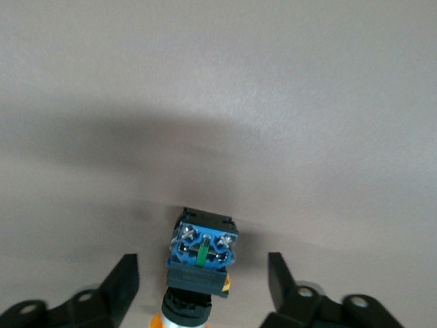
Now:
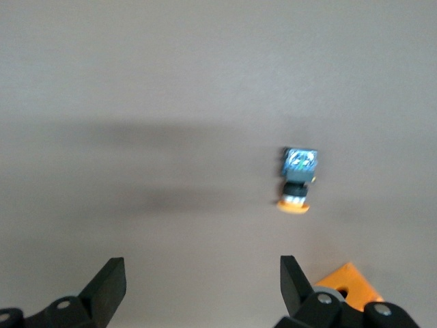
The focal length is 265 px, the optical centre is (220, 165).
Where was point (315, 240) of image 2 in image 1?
out of view
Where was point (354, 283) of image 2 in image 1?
out of view
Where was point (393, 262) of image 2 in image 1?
out of view
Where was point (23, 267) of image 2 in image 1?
out of view
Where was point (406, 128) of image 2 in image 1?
[408, 206]
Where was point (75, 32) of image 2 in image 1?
out of view
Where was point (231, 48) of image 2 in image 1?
out of view
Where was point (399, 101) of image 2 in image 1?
[402, 153]
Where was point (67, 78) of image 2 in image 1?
out of view
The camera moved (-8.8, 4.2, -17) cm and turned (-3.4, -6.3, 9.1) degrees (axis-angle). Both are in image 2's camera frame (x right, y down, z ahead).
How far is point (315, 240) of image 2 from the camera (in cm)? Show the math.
Same point in image 1: out of view, so can't triangulate
Depth: about 36.4 cm
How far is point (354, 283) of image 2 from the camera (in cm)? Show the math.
Same point in image 1: out of view, so can't triangulate
Depth: about 33.4 cm
